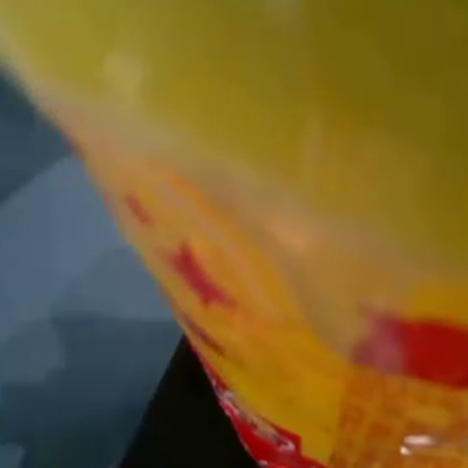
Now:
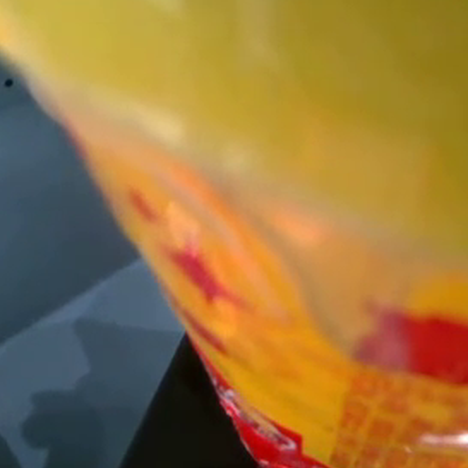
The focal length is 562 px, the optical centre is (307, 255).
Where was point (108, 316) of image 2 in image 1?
out of view
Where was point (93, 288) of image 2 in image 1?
out of view
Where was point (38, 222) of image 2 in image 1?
out of view
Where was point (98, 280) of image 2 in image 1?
out of view
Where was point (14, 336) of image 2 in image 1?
out of view
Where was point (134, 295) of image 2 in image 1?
out of view
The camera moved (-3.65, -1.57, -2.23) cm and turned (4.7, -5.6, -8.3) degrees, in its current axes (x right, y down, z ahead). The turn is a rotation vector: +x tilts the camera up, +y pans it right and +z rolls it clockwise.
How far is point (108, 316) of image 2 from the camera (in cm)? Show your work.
Same point in image 1: out of view, so can't triangulate
Depth ≈ 28.2 cm
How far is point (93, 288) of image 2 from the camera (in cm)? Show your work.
Same point in image 1: out of view, so can't triangulate
Depth ≈ 28.9 cm
